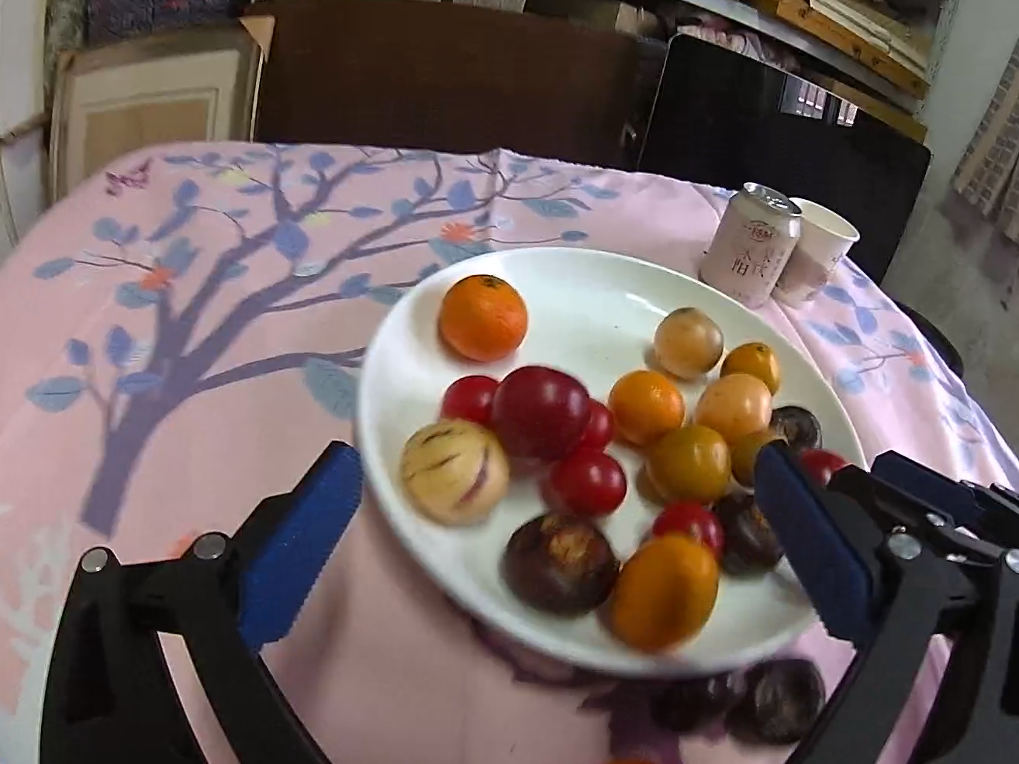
[request] Suppose the wrist-camera picture is spun 180 degrees. Of the yellow fruit at (756, 357) or the paper cup, which ends up closer to the image's top?
[reply] the yellow fruit
[request] If I flick the paper cup sideways toward whichever left-or-right border of the image is farthest, does it go right or left?
[reply] left
[request] Which would a lidar pulse from the camera bounce back from sooner: the orange at (485, 318) or the paper cup?
[reply] the orange
[request] Subtracting the camera distance of the paper cup from that of the orange at (485, 318), is the result positive or negative?
[reply] negative
[request] Would a gripper moving from the orange at (485, 318) to the paper cup need to go leftward in the frame?
[reply] no
